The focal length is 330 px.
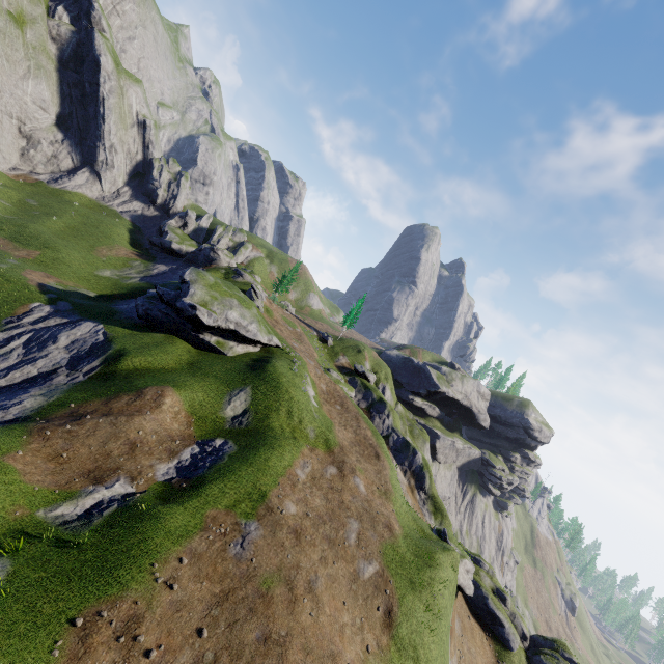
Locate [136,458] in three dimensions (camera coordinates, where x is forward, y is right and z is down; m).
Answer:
(21.00, -12.37, 7.97)

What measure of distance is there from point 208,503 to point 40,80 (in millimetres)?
84067

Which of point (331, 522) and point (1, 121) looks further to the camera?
point (1, 121)

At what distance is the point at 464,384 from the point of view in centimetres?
7025

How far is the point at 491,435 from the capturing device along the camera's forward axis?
258 ft

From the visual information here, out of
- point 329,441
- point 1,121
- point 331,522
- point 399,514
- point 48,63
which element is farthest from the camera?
point 48,63

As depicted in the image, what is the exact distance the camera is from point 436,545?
26.2 metres

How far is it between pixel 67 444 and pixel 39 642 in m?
11.2

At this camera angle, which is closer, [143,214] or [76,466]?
[76,466]

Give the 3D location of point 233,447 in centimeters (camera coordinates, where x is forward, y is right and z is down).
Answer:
(2464, -728, 859)

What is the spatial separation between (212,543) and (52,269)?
1744 inches

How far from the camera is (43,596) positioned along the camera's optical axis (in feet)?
40.3

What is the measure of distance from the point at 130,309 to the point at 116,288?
11.6 m

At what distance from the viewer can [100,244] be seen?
54500 mm

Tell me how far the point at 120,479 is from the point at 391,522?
62.2 ft

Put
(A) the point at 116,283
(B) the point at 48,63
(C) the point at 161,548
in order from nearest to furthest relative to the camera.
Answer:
(C) the point at 161,548 → (A) the point at 116,283 → (B) the point at 48,63

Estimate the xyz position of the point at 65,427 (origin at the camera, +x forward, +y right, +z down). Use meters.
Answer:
(20.52, -16.44, 5.93)

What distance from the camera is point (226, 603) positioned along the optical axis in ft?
48.3

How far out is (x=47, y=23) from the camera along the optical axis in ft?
212

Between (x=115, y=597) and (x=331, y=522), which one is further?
(x=331, y=522)

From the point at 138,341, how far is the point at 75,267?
81.1 ft

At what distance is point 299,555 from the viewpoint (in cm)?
1866

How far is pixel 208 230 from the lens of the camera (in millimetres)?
73500
